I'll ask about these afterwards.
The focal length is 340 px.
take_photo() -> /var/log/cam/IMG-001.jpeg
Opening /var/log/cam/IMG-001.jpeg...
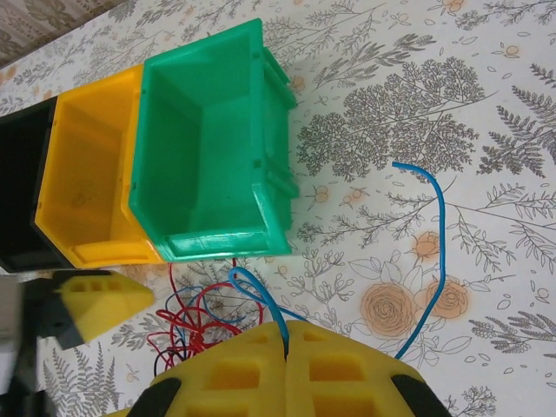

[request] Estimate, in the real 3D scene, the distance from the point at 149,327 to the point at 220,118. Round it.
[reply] 0.22m
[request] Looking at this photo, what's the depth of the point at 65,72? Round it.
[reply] Close to 0.51m.
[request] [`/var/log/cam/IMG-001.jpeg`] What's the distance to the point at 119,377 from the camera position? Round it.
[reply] Approximately 0.34m.
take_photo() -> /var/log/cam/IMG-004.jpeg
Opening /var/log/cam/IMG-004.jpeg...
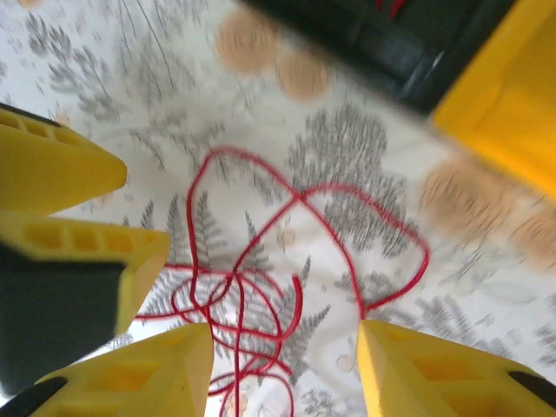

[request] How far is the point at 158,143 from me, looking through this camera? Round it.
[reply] Roughly 0.21m.
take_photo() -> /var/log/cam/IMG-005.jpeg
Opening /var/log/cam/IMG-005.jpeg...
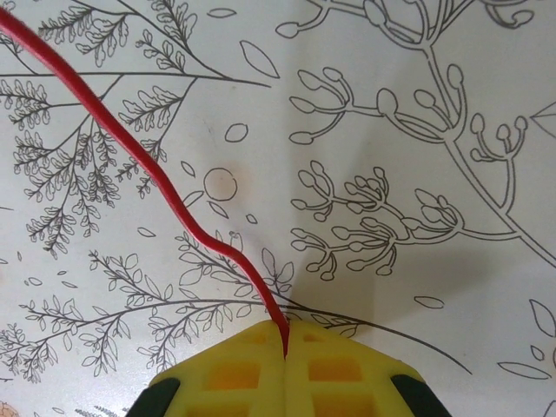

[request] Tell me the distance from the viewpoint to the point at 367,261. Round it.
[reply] Looks like 0.08m.
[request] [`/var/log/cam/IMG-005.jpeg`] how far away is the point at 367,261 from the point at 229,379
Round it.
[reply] Just about 0.04m.
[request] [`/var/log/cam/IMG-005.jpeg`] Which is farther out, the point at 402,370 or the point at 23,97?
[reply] The point at 23,97 is farther.
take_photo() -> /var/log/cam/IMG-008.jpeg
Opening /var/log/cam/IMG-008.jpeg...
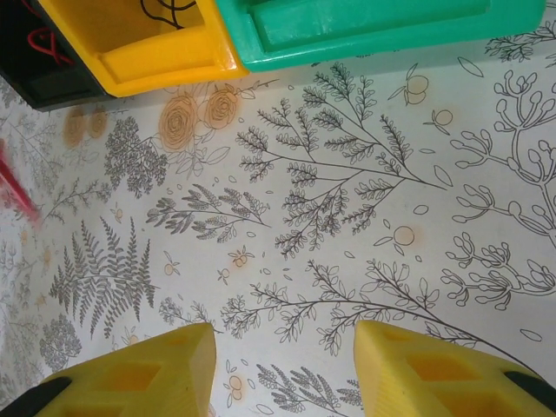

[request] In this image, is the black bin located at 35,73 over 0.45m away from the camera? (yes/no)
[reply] no
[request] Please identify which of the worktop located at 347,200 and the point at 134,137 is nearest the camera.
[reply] The worktop located at 347,200, I think.
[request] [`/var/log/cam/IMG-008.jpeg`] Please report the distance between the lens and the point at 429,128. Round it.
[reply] The depth is 0.15m.
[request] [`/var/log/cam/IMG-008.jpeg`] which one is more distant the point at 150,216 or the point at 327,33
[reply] The farther one is the point at 150,216.
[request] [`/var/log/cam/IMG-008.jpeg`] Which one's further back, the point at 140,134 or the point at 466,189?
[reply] The point at 140,134, by depth.
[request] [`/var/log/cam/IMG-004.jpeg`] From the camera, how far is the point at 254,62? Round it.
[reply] I'd say 0.19m.
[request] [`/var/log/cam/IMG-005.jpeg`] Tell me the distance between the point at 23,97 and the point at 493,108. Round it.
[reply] I get 0.12m.
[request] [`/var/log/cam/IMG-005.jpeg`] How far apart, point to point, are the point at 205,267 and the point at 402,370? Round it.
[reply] Looks like 0.06m.
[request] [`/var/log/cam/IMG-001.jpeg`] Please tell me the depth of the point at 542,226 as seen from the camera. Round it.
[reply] The camera is 0.22m from the point at 542,226.
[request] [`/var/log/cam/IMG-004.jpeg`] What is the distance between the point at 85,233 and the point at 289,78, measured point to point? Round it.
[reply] My estimate is 0.13m.
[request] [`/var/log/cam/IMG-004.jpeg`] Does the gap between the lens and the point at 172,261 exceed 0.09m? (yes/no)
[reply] yes
